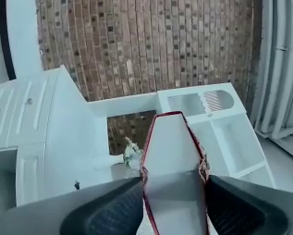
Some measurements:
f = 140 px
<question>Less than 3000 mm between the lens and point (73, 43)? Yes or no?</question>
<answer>Yes.</answer>
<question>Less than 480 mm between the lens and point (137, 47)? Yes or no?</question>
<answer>No.</answer>
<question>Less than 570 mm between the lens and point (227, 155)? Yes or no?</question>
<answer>No.</answer>
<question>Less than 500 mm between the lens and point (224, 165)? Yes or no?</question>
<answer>No.</answer>
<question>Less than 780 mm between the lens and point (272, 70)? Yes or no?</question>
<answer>No.</answer>
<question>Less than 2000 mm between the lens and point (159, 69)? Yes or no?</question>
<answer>Yes.</answer>
